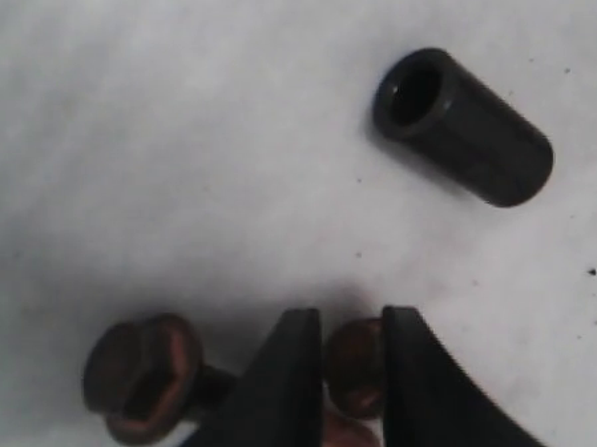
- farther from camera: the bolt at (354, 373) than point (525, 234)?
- No
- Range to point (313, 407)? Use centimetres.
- Point (313, 407) sits about 10.3 cm away.
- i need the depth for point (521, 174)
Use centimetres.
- Approximately 11.9 cm.
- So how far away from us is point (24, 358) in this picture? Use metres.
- Looks like 0.108 m.
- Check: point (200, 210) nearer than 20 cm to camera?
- Yes
